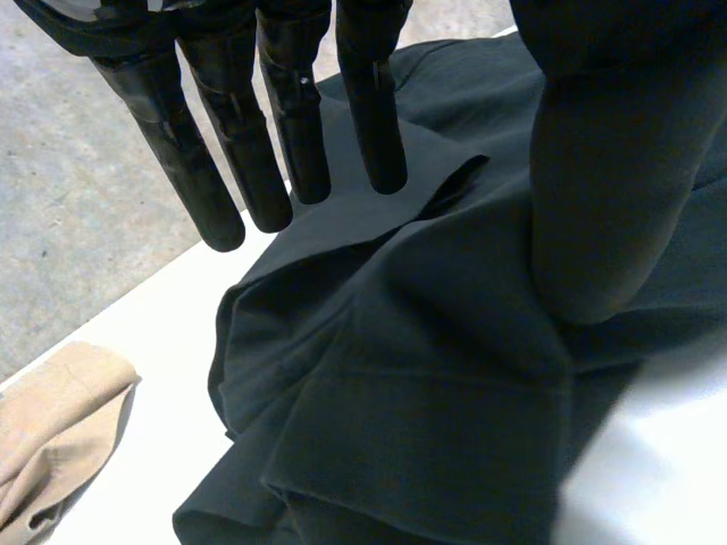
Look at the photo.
<question>How far back from the lens is the point at (138, 380)?
1: 47.2 centimetres
2: 32.5 centimetres</question>
<answer>2</answer>
<question>How far back from the point at (156, 425) is the point at (130, 274) along the optical axis?
1: 34.8 centimetres
2: 64.7 centimetres
3: 18.7 centimetres
4: 120.3 centimetres</question>
<answer>1</answer>
<question>I'm trying to tell which is farther from the camera, the point at (68, 221) or the point at (133, 332).
1: the point at (133, 332)
2: the point at (68, 221)</question>
<answer>2</answer>
<question>What's the distance from my viewpoint to the point at (94, 301)?
1: 153.4 centimetres
2: 95.1 centimetres
3: 36.5 centimetres
4: 59.0 centimetres</question>
<answer>4</answer>
<question>What's the range from the camera to the point at (51, 124)?
1: 53.5 centimetres
2: 31.1 centimetres</question>
<answer>1</answer>
<question>How far is the point at (156, 425) from the point at (130, 274)?
1: 153.5 centimetres
2: 41.1 centimetres
3: 79.4 centimetres</question>
<answer>2</answer>
